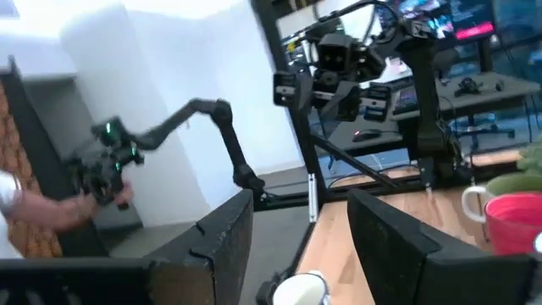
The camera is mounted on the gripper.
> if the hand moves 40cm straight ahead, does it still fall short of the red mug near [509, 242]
No.
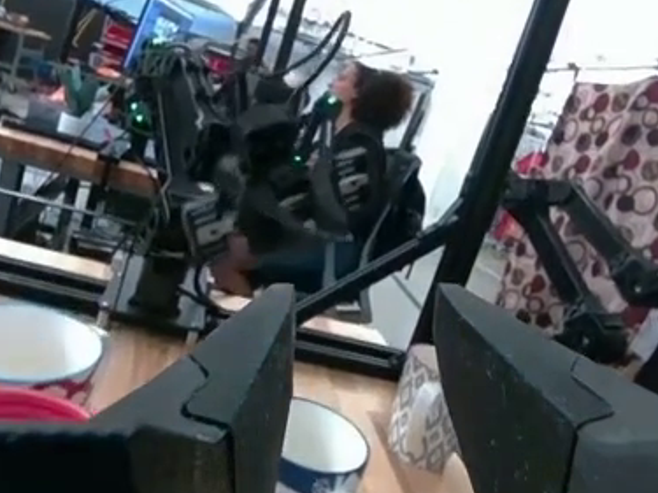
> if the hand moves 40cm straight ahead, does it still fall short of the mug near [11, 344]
No.
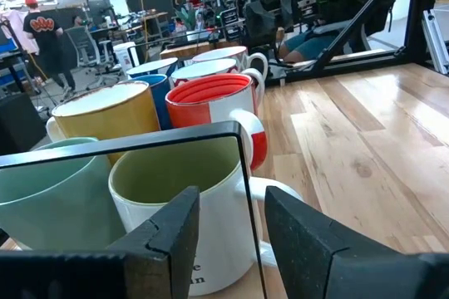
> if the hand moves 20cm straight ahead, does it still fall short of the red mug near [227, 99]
No.
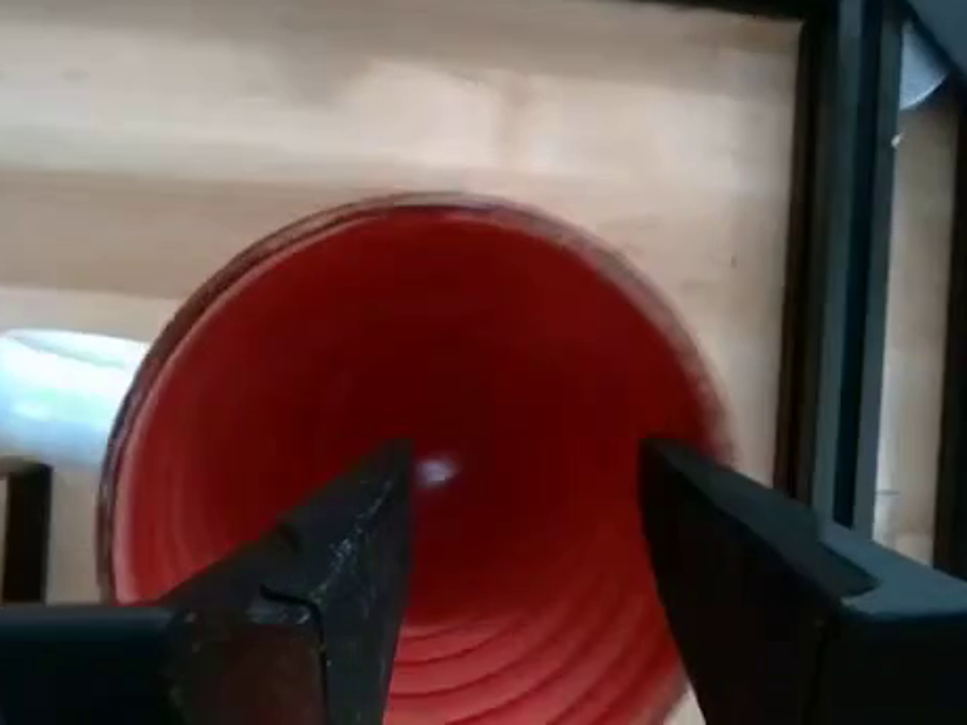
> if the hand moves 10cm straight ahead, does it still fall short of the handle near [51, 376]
No.
